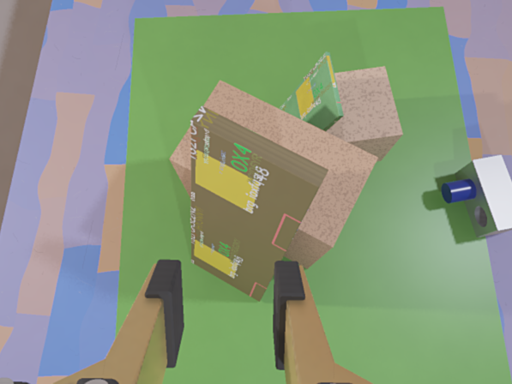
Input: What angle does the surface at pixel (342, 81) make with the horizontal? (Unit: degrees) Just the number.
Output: 0
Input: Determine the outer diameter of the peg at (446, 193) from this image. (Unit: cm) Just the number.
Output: 2.1
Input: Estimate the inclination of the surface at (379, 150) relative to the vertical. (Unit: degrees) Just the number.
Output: 0
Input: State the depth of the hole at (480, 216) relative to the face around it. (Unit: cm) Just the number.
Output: 1.0
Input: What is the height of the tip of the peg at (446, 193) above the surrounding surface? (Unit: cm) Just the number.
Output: 2.4
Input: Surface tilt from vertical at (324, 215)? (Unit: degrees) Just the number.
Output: 90
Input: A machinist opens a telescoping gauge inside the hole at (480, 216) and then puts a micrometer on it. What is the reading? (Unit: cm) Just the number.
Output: 2.1
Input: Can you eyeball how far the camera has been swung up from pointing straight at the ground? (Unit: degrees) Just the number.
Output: 15
